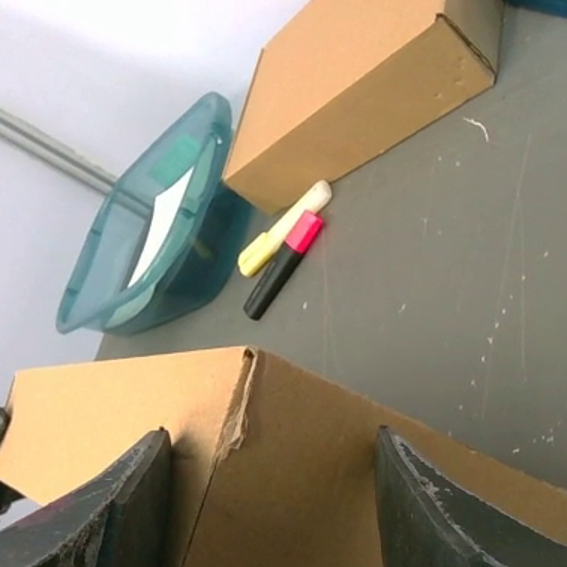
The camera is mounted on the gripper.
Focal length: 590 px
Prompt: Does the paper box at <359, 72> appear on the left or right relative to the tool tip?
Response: right

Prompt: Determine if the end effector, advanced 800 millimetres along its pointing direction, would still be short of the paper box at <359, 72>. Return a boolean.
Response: false

